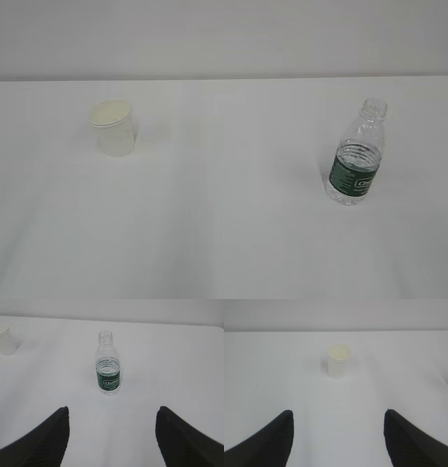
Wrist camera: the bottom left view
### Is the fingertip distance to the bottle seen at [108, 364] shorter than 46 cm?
Yes

